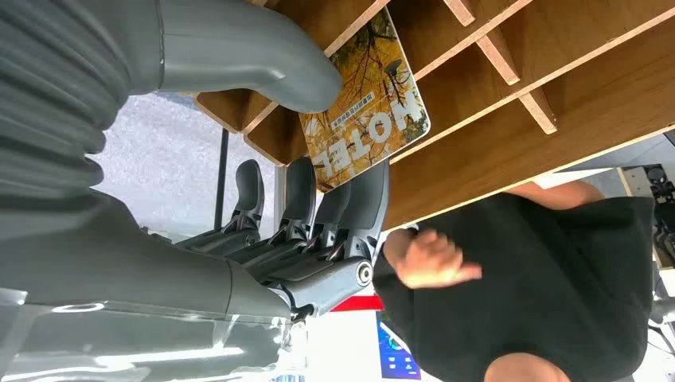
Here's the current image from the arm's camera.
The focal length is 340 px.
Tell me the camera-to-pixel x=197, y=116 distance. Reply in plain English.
I'd say 5.2 feet.
